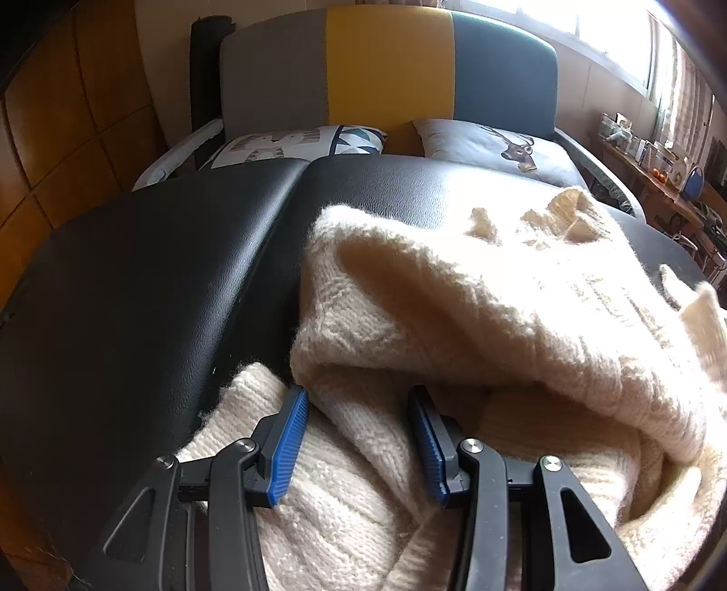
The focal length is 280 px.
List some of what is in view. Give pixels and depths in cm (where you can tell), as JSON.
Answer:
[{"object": "black padded table", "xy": [136, 282], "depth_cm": 22.4}, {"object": "sofa", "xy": [391, 68]}, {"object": "deer", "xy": [517, 152], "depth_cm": 54.7}, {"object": "cream knitted sweater", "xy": [477, 296], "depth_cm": 9.3}]

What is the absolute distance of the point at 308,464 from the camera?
0.329 feet

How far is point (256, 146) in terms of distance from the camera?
0.595m

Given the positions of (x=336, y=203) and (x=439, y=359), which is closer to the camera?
(x=439, y=359)

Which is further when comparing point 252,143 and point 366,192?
point 252,143

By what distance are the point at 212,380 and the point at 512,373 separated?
0.174 metres

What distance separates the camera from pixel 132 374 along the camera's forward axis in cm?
16.5

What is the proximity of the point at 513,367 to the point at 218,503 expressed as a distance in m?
0.102

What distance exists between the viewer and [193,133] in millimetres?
628

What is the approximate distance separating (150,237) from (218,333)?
0.693 feet

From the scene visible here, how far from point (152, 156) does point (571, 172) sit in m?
1.688

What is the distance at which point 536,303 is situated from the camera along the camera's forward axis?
0.088 meters

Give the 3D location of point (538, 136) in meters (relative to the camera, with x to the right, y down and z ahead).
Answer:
(0.596, -0.589, 0.633)

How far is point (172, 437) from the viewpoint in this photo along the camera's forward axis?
0.139 metres

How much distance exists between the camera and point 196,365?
0.171m

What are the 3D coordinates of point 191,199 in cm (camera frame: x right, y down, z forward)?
(-23.0, -15.9, 31.1)

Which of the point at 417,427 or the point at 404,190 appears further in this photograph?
the point at 404,190

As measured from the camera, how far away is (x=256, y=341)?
183mm
